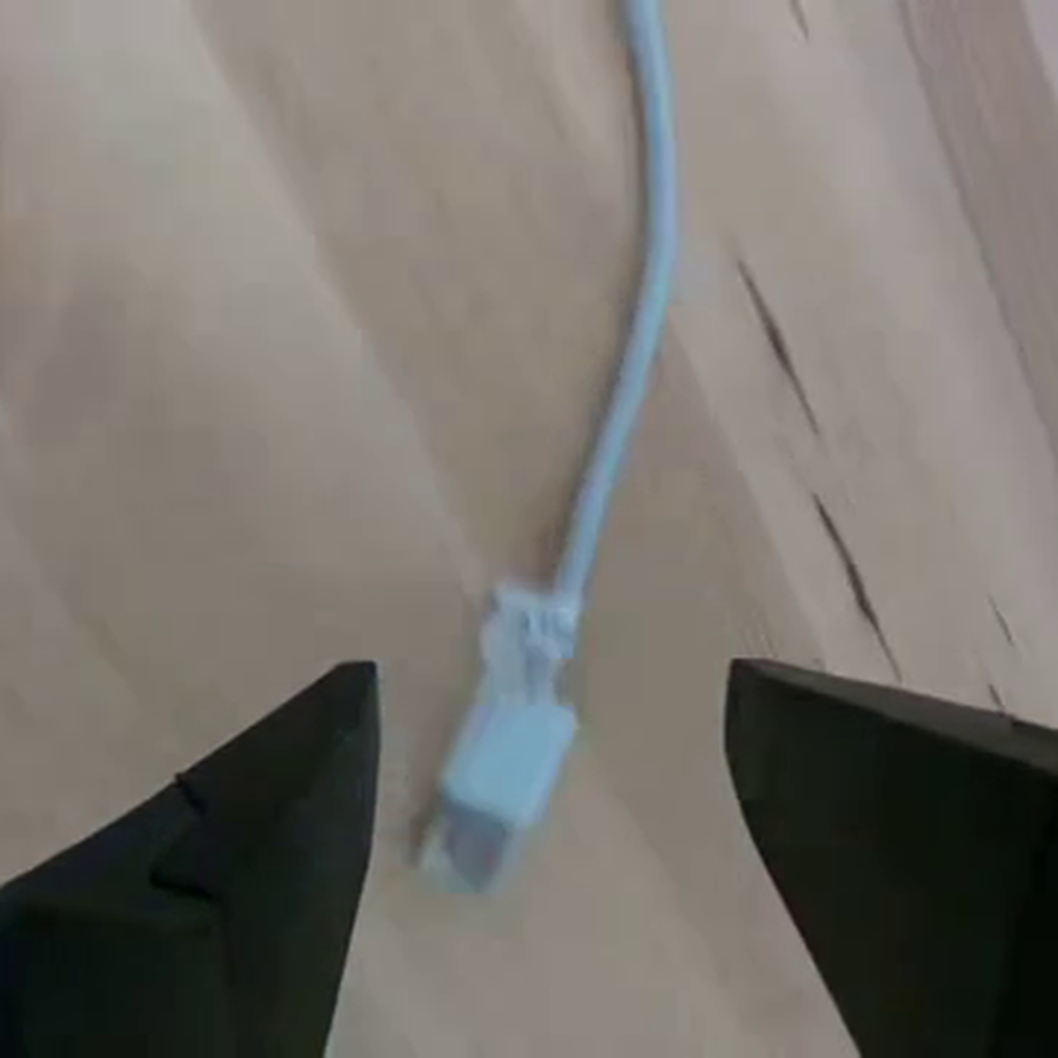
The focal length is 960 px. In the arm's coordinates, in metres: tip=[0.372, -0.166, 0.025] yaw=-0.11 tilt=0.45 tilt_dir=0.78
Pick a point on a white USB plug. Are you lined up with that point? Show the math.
White USB plug: at (492, 771)
Spot straight below the gripper: (484, 663)
Error right in the picture ~ 0.002 m
Error up in the picture ~ -0.015 m
Picture right, in the arm's axes = (cos(yaw), sin(yaw)) = (cos(-0.11), sin(-0.11)) = (0.994, -0.110)
Picture up, in the arm's axes = (-sin(yaw), cos(yaw)) = (0.110, 0.994)
Move = error right * picture right + error up * picture up = 0.002 * (0.994, -0.110) + (-0.015) * (0.110, 0.994) = (0.000, -0.015) m
Goal = tip + move = (0.372, -0.166) + (0.000, -0.015) = (0.372, -0.181) m
Distance to move = sqrt(0.000**2 + (-0.015)**2) = 0.015 m
Lined up (within 0.02 m)? 0.015 < 0.02, so yes
